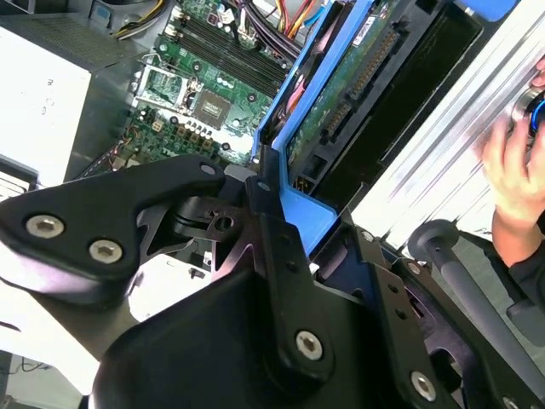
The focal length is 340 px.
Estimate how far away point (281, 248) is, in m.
0.09
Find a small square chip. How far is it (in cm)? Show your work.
Location: (213, 108)
Endpoints: (196, 102), (225, 116)
Size in pixels = √((225 - 196)² + (116 - 102)²) = 32 px
Real size ≈ 4.0 cm
Distance from the camera = focal length × real size / size in pixels = 340 × 4.0 / 32 = 42.5 cm
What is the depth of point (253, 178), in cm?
12.1
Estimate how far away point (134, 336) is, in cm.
5.7
